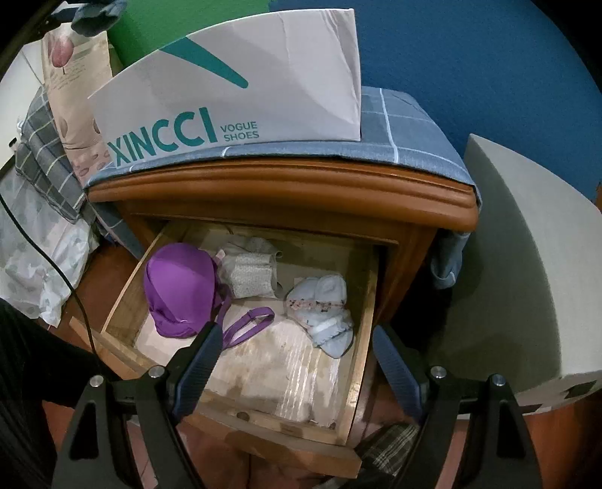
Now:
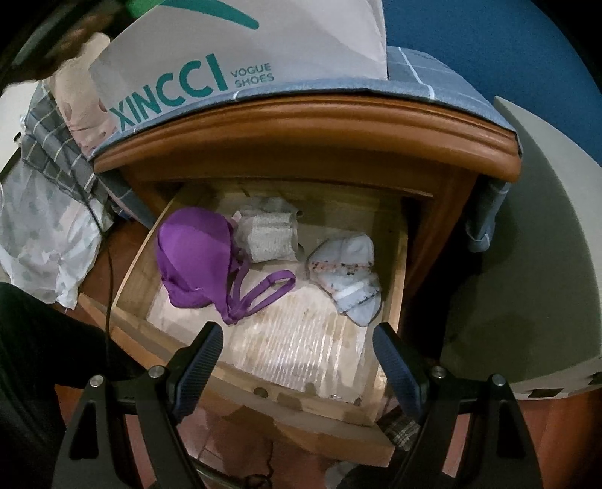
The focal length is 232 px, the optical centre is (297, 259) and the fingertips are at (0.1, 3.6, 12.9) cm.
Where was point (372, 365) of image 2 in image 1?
[345, 392]
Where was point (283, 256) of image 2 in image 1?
[263, 294]
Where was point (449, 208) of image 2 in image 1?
[413, 254]
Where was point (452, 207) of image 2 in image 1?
[416, 253]
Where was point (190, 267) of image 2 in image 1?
[177, 300]
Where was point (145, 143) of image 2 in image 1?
[139, 184]
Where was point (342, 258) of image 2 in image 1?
[317, 297]
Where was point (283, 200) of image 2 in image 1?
[264, 240]
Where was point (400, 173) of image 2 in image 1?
[368, 225]
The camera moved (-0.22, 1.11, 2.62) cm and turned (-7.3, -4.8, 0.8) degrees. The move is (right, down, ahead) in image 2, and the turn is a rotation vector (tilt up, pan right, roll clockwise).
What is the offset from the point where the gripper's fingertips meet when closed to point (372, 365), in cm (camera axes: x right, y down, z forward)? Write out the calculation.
Same point in image 1: (345, 392)
Lens distortion: too large to triangulate
Depth ≈ 21.9 cm
Right of the camera ≈ 8.0 cm
Down from the camera ≈ 11.2 cm
Offset = (right, down, depth) - fingertips = (8.0, 11.2, 21.9) - (0.1, 3.6, 12.9) = (7.9, 7.6, 9.0) cm
Between the fingers? no
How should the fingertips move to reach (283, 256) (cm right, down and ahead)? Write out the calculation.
Same point in image 1: (263, 294)
Lens distortion: small
Without the rotation = (263, 294) rotated by (7.3, 4.8, -0.8) degrees = (283, 264)
Parallax in y = 264 - 256 = 8 px, too small to triangulate
Depth ≈ 29.8 cm
Right of the camera = (x - centre x) × depth / focal length = (283 - 297) × 29.8 / 232 = -1.8 cm
Down from the camera = (y - centre y) × depth / focal length = (256 - 259) × 29.8 / 232 = -0.4 cm
Offset = (right, down, depth) - fingertips = (-1.8, -0.4, 29.8) - (0.1, 3.6, 12.9) = (-1.9, -4.0, 16.9) cm
Between the fingers? no
